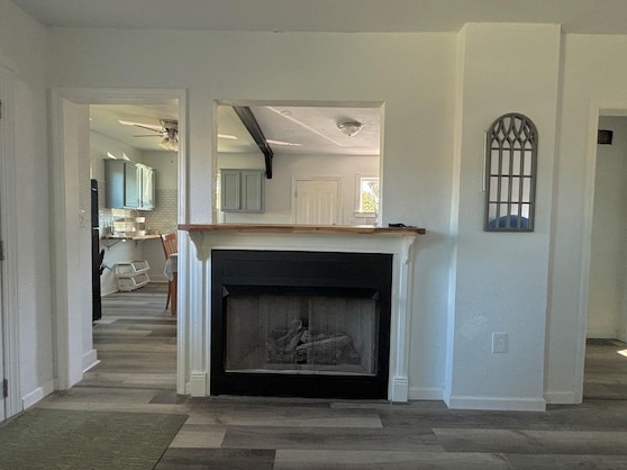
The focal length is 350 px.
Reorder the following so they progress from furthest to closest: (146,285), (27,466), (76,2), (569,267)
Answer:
(146,285) → (569,267) → (76,2) → (27,466)

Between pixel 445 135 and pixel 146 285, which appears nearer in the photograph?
pixel 445 135

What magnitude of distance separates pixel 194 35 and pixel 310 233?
157 centimetres

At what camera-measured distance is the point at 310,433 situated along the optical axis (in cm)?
208

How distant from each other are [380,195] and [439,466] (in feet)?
5.35

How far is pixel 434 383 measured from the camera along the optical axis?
2507 mm

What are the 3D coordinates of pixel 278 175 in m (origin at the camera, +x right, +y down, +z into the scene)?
(-0.70, -1.17, 6.96)

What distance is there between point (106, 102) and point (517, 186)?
2.90 m

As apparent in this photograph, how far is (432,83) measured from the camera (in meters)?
2.41

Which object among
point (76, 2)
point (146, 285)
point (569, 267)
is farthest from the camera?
point (146, 285)

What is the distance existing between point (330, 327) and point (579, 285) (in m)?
1.76

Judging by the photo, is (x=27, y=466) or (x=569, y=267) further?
(x=569, y=267)

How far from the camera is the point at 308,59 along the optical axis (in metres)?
2.42

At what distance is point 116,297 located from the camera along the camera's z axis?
17.8ft

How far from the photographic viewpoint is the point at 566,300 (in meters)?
2.48

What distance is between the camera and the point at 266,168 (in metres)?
6.78

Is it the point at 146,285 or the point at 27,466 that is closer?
the point at 27,466

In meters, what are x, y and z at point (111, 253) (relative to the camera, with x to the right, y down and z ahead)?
(-3.35, 0.31, 5.82)

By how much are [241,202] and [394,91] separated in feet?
15.7

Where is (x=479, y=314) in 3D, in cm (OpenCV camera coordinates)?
(112, 53, 239)

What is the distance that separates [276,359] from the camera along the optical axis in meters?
2.57

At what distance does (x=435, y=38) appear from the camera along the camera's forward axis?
239 cm

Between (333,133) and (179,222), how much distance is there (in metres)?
3.29
